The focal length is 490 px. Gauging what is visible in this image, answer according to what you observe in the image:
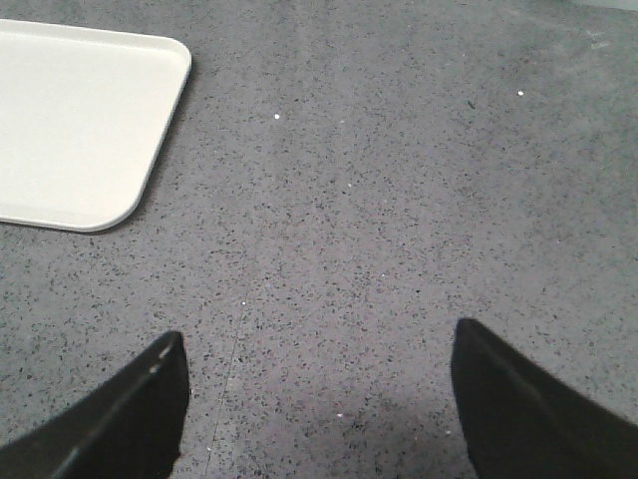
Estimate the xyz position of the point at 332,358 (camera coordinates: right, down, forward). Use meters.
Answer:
(0.011, 0.085, 0.318)

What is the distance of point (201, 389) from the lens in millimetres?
304

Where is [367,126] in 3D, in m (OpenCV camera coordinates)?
(0.046, -0.090, 0.436)

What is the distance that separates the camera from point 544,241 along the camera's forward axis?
0.38 meters

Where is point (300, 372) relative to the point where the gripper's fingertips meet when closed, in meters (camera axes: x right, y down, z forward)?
(-0.013, 0.060, 0.196)

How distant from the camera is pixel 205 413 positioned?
11.67 inches

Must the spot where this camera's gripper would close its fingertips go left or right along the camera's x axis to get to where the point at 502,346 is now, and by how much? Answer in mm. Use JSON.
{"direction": "right", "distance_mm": 34}

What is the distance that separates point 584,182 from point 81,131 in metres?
0.42

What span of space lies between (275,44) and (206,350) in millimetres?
318

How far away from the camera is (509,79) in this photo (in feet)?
1.57

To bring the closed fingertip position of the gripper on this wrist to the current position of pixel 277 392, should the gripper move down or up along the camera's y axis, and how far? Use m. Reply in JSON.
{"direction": "down", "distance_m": 0.070}

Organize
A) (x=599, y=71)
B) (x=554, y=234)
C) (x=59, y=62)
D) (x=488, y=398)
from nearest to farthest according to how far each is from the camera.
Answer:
1. (x=488, y=398)
2. (x=554, y=234)
3. (x=59, y=62)
4. (x=599, y=71)

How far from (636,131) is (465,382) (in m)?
0.44

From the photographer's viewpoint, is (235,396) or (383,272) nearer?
(235,396)

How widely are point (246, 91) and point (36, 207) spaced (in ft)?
0.66

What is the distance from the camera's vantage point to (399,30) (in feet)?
1.69

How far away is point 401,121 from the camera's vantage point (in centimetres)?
44.1

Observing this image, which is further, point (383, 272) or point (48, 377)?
point (383, 272)

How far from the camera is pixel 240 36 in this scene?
1.635 feet

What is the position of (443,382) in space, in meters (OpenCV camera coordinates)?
(0.081, 0.098, 0.313)

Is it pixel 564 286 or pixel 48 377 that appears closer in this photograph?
pixel 48 377

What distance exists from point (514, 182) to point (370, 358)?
0.650ft

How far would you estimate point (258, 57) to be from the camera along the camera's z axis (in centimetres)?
48.1

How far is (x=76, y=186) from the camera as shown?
38.3 cm

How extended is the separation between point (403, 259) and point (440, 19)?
30.6 cm

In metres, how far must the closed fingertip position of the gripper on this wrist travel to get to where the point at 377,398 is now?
0.21

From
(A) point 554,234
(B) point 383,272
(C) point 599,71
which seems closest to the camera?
(B) point 383,272
